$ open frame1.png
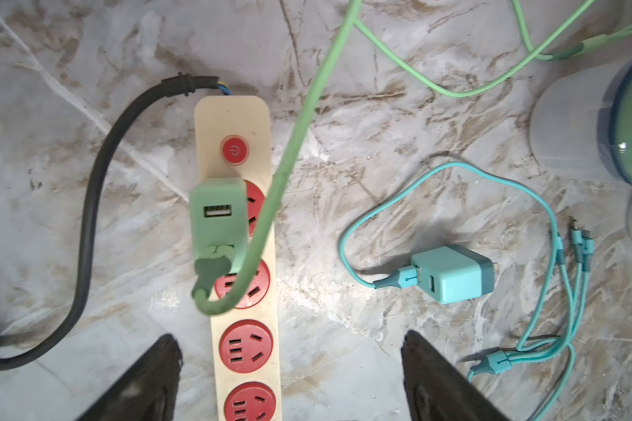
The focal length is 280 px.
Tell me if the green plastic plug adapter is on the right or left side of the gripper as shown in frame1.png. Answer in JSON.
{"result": "right"}
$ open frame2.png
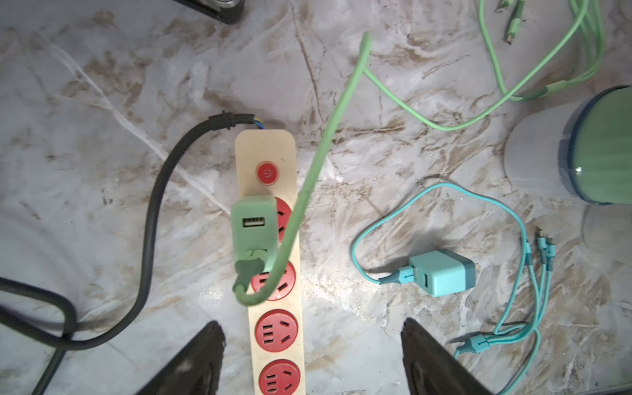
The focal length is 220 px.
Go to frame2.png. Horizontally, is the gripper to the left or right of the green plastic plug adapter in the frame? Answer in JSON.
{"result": "left"}
